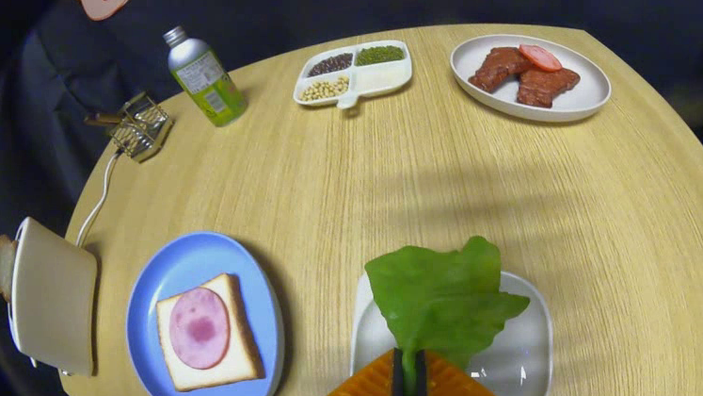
Prompt: Pixel x=279, y=297 is it farther from camera than pixel x=363, y=180? True or false?
Response: false

Prompt: The white tray @ x=525, y=359 is it farther from camera than pixel x=360, y=247? True or false?
Response: false

Prompt: Pixel x=510, y=45 is it farther from camera than pixel x=583, y=360? True or false?
Response: true

Prompt: Pixel x=226, y=325 is it farther from camera than pixel x=567, y=259? True or false?
Response: true

